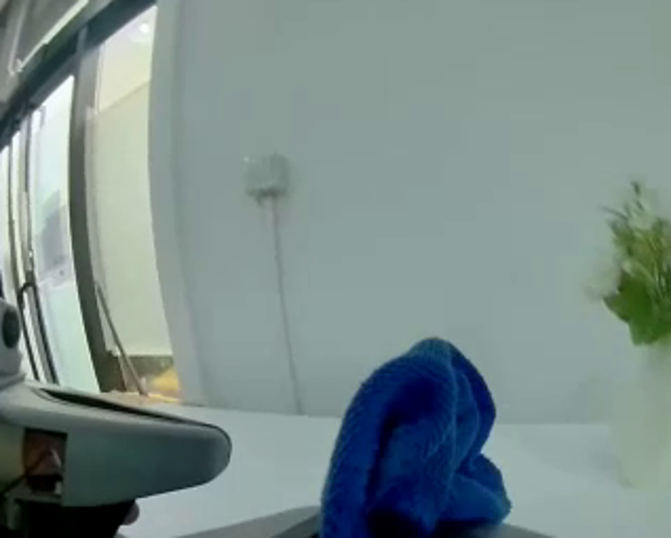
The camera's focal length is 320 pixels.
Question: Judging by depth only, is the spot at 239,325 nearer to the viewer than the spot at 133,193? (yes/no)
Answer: Yes.

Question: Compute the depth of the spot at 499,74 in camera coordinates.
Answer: Maybe 56.6 cm.

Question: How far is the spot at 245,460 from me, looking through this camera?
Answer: Roughly 41.8 cm from the viewpoint.

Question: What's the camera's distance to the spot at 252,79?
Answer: Roughly 75.9 cm.

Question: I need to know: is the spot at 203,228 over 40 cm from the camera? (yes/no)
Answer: Yes.

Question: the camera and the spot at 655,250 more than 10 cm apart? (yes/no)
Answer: Yes.

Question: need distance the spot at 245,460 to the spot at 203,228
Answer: 58.4 cm or so.

